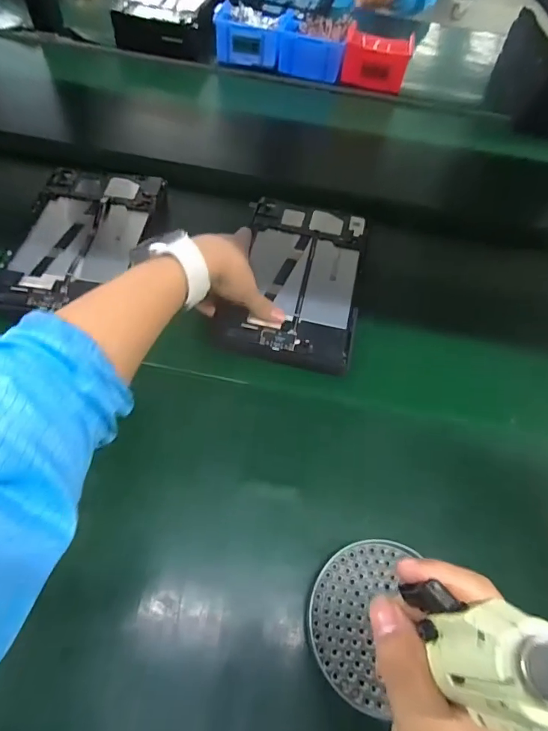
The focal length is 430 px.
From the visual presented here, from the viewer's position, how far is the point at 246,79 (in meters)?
0.826

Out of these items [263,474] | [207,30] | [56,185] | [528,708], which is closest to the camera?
[528,708]

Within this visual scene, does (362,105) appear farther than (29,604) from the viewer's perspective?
Yes

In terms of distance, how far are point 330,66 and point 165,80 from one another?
1.080ft

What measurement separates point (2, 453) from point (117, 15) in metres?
0.866

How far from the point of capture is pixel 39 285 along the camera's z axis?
0.473 m

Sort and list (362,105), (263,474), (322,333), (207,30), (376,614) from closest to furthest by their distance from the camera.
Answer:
(376,614)
(263,474)
(322,333)
(207,30)
(362,105)

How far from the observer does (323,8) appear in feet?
3.087

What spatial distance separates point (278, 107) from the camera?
0.860 metres

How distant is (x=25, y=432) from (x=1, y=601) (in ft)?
0.257

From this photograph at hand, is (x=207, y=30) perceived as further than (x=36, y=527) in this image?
Yes

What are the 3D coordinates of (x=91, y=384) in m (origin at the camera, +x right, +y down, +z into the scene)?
(-0.112, 0.012, 0.267)

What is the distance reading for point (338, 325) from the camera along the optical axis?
47.2 cm

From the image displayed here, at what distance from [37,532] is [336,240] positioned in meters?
0.450

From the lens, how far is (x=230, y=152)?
1.019 m

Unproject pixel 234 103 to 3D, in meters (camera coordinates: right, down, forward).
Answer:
(-0.082, -0.545, 0.886)

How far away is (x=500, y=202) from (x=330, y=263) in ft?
2.380

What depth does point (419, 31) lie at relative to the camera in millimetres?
1040

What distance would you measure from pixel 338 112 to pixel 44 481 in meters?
0.874

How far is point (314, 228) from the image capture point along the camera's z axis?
554mm

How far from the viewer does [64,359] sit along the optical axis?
0.827 feet

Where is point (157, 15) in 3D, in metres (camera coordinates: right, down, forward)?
(-0.206, -0.621, 0.753)

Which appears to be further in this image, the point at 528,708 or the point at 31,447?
the point at 31,447
